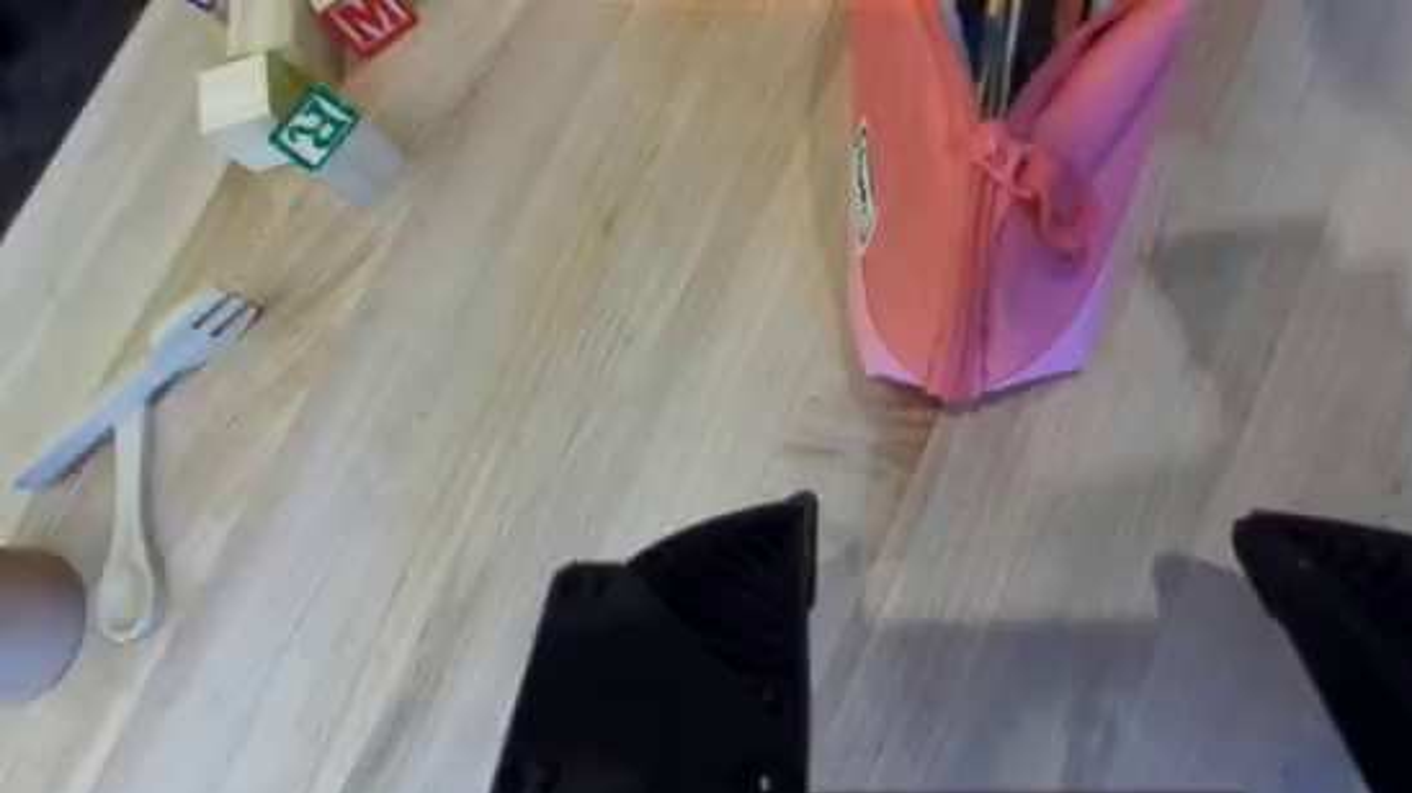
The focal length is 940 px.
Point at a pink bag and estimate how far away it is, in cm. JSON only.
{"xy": [993, 196], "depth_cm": 24.3}
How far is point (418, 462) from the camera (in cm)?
35.0
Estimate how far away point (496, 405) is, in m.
0.35
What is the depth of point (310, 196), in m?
0.39
